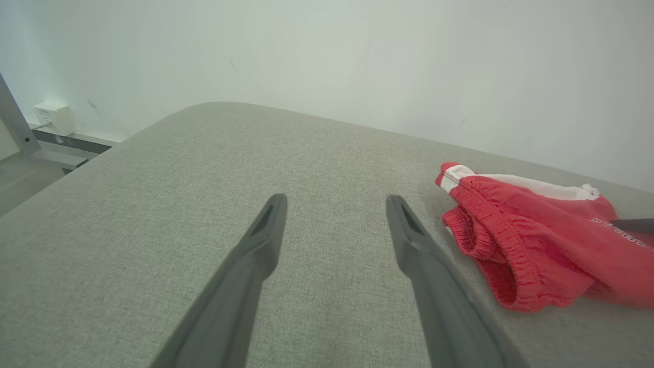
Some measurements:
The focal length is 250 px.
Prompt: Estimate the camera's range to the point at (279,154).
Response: 12.5 inches

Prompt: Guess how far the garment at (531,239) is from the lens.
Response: 7.2 inches

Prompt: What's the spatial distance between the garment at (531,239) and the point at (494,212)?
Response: 1.3 inches

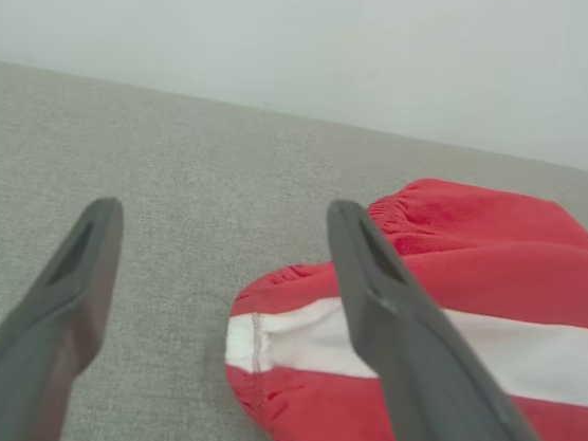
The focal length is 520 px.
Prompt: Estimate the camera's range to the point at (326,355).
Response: 8.0 inches

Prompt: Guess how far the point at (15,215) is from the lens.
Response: 10.0 inches

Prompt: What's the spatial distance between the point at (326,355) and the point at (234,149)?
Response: 8.1 inches

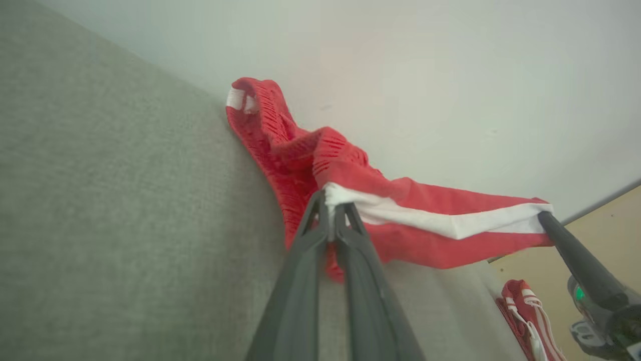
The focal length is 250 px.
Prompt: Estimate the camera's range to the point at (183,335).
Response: 3.6 inches

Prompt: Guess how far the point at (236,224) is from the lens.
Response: 5.7 inches

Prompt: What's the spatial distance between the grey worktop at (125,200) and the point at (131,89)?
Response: 3.8 inches

